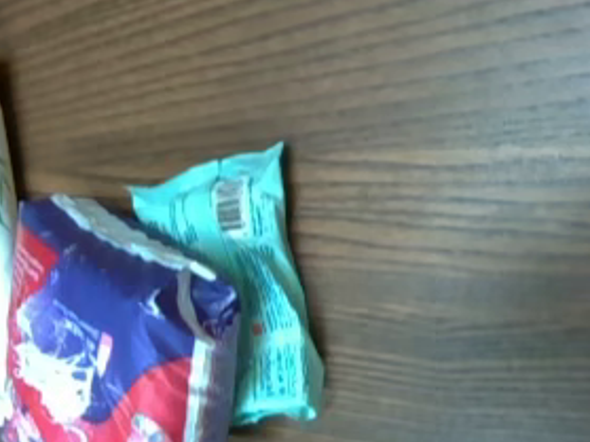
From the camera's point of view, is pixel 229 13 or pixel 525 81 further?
pixel 229 13

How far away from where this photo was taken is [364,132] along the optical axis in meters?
0.308

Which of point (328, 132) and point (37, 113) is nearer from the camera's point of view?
point (328, 132)

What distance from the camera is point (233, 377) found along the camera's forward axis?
11.06 inches

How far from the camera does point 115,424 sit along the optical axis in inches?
10.23

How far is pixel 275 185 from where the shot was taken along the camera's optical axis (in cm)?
30.9

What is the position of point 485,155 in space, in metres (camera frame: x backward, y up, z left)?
(-0.287, 0.027, -0.080)

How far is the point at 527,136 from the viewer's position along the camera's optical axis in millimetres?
280

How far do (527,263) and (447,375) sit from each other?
0.060 metres

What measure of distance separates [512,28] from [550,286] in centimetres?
10.7

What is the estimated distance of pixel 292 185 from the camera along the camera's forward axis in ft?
1.060

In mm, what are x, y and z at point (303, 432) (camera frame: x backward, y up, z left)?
(-330, -102, -4)

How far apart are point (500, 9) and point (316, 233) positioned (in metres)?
0.125

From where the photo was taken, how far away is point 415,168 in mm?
299

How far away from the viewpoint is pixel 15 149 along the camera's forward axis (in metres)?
0.390

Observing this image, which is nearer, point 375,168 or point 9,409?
point 375,168

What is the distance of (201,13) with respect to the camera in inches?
13.24

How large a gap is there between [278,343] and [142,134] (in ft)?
0.432

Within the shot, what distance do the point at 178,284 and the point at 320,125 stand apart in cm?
10.5

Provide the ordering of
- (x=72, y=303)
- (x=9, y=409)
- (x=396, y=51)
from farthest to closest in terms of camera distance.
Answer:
(x=9, y=409) → (x=396, y=51) → (x=72, y=303)

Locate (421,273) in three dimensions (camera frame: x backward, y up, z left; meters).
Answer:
(-0.302, -0.023, -0.056)

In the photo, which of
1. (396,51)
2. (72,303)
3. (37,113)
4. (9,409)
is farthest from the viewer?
(37,113)

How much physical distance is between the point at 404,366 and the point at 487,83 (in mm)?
128
